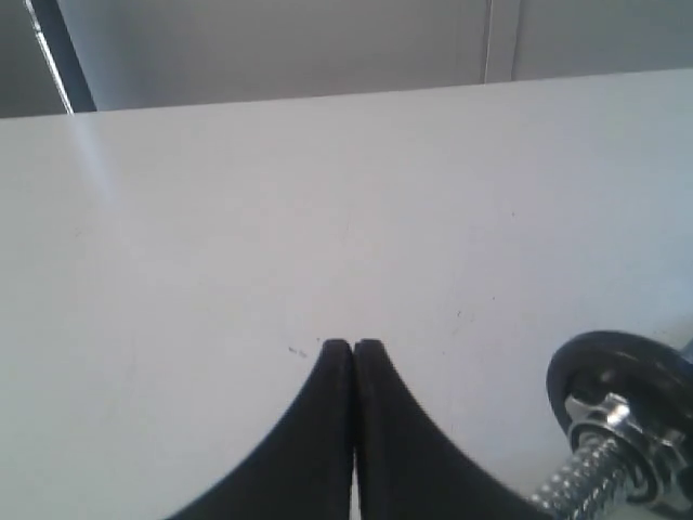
**Quick one: depth of the point at 304,335?**
I'd say 330 mm.

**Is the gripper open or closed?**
Closed, or very nearly so

**Compute the depth of the single disc at pixel 606,374 in camera coordinates.**
205 mm.

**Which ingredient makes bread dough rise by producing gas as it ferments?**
Yeast

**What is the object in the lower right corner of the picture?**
It is a shiny threaded metal bar with a metal collar and a round black disc on it, like a small dumbbell.

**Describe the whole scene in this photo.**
A plain, pale tabletop fills most of the view, with a few small dark marks on it and a grey background behind. Dark gripper fingers reach in from the bottom centre, and a threaded metal bar with a black disc is partly visible at the lower right.

**Guess how far the chrome collar nut at pixel 606,416 is from the lens.**
It's roughly 202 mm from the lens.

